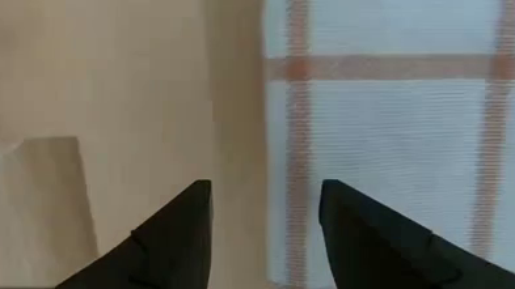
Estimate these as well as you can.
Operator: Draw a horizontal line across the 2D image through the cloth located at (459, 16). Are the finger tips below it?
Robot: Yes
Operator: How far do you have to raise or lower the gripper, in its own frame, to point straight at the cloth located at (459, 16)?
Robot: Up by 1.7 inches
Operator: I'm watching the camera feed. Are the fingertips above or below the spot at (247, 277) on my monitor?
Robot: Above
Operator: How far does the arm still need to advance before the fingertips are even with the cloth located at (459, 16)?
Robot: 1.0 inches
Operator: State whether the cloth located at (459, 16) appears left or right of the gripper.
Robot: Right
